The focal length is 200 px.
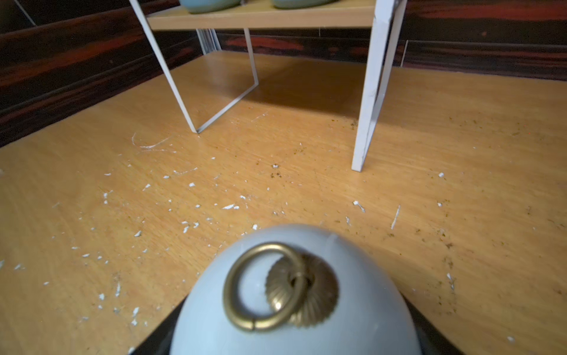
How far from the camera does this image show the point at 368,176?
9.85 inches

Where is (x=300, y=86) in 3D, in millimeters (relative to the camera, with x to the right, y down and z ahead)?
(31, -189, 450)

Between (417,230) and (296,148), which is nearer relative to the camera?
(417,230)

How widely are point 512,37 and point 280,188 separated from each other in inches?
20.17

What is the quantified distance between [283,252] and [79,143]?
0.531 m

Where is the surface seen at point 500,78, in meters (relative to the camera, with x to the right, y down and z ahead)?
(0.401, -0.171, 0.372)

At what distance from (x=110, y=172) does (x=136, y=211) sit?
11.8 centimetres

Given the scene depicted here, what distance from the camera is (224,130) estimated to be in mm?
363

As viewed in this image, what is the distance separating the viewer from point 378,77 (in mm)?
173

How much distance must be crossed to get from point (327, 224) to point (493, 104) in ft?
1.144

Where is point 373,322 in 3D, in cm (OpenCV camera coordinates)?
(2.4, 3.8, 5.5)

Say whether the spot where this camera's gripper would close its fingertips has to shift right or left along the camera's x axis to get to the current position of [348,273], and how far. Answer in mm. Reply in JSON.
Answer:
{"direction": "right", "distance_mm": 19}

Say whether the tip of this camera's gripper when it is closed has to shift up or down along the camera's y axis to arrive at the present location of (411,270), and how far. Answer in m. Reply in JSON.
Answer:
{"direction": "down", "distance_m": 0.027}

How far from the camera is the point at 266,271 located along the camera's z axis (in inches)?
2.49

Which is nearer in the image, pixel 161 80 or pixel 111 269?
pixel 111 269

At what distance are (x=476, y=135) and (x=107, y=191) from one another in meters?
0.532

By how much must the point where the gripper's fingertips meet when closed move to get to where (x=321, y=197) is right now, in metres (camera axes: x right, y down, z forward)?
(0.041, -0.027, 0.142)

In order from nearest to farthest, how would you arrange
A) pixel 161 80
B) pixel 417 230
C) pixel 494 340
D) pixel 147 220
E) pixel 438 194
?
pixel 494 340 < pixel 417 230 < pixel 438 194 < pixel 147 220 < pixel 161 80

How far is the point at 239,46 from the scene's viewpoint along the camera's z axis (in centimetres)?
73.6

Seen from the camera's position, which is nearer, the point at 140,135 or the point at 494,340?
the point at 494,340

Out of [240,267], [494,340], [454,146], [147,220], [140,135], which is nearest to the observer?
[240,267]

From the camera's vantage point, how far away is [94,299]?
7.41 inches

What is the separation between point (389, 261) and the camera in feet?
0.594

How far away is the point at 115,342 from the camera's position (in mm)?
163

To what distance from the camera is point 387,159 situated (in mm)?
266

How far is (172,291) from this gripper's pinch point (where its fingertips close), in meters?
0.149
